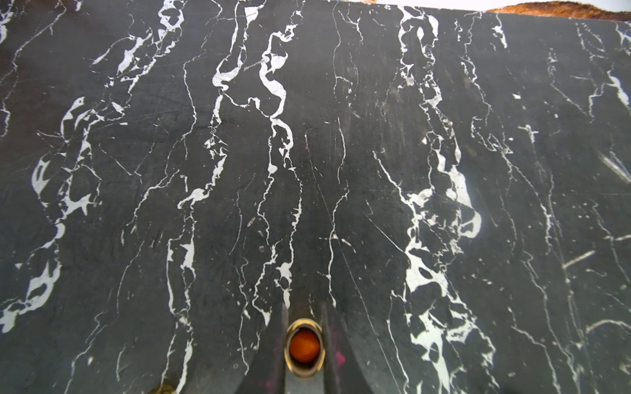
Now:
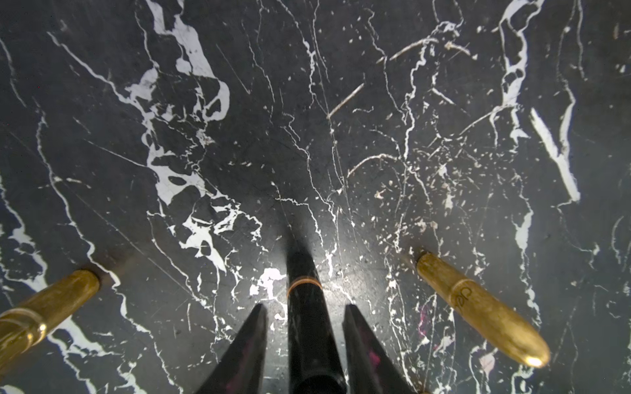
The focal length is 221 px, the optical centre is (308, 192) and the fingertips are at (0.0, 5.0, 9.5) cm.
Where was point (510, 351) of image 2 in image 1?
out of view
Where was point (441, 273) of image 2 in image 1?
out of view
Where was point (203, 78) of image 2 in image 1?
[464, 206]
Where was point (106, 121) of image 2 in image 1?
[387, 210]
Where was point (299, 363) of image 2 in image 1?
out of view
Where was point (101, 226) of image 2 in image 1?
[349, 288]
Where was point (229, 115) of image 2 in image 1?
[478, 237]
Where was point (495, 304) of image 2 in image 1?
out of view
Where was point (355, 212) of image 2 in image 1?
[598, 378]
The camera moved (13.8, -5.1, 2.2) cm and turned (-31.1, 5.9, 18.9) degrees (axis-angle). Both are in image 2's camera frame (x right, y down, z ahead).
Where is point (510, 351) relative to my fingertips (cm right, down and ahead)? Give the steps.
Same point in image 1: out of view, so can't triangulate
Depth by eye: about 9.6 cm
Right of the camera: about 8.8 cm
Down from the camera: about 6.5 cm
Offset = (right, down, depth) - fingertips = (8.8, 6.5, 9.6) - (0.0, 5.0, 9.5) = (8.8, 1.5, 0.1) cm
Is that point where the fingertips would close? no
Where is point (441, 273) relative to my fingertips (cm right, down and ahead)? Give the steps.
Same point in image 1: out of view, so can't triangulate
Depth by eye: about 13.7 cm
Right of the camera: about 8.3 cm
Down from the camera: about 4.7 cm
Offset = (right, down, depth) - fingertips = (8.3, 4.7, 13.7) - (0.0, 5.0, 9.5) = (8.3, -0.3, 4.2) cm
Is that point where the fingertips would close? no
